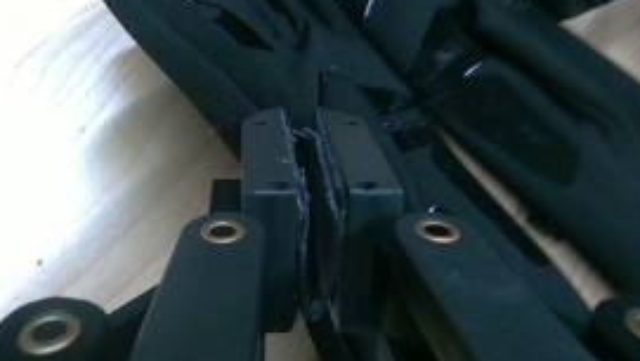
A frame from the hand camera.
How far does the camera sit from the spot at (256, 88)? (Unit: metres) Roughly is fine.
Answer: The camera is 0.13 metres from the spot at (256, 88).
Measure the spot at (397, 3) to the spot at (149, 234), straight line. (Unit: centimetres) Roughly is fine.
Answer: Best guess: 12 centimetres.
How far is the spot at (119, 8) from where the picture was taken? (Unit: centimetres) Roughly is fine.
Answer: That's 12 centimetres.
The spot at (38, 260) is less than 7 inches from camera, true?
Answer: Yes
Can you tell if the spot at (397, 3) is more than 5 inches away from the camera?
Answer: Yes
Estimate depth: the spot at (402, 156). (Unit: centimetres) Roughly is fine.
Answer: The camera is 16 centimetres from the spot at (402, 156).
